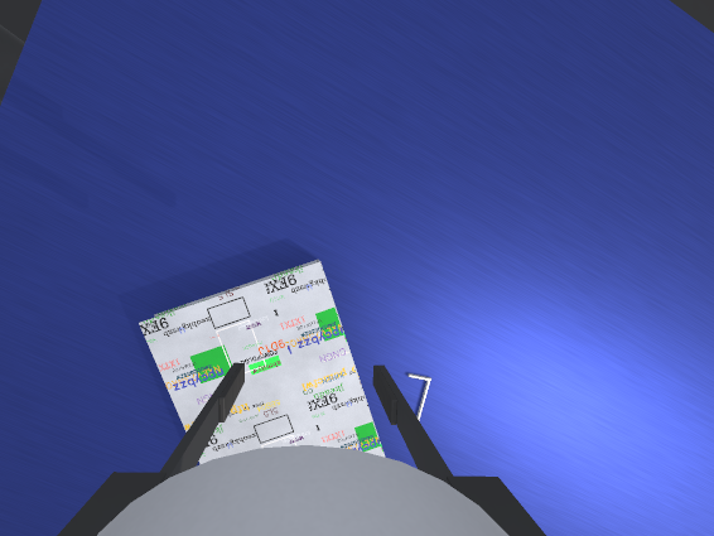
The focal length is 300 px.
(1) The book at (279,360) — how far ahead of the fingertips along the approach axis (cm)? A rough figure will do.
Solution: 11 centimeters
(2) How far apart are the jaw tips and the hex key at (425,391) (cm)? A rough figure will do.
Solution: 20 centimeters
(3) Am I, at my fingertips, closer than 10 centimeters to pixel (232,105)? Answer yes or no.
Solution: no
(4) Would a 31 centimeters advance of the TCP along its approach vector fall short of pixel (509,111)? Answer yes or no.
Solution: no
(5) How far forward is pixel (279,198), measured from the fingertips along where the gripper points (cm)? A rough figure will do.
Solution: 13 centimeters
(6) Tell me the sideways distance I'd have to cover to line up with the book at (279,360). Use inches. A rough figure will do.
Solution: left by 1 inch
